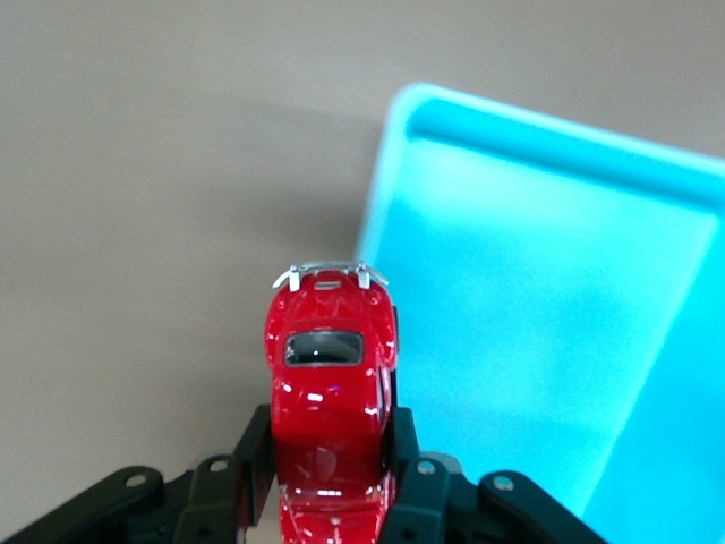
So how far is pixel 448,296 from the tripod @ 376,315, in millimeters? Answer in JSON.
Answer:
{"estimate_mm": null}
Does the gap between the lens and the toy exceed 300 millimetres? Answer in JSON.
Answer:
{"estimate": false}
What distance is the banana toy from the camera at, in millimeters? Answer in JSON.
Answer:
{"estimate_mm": null}
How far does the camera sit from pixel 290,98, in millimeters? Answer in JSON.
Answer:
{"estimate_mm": 291}
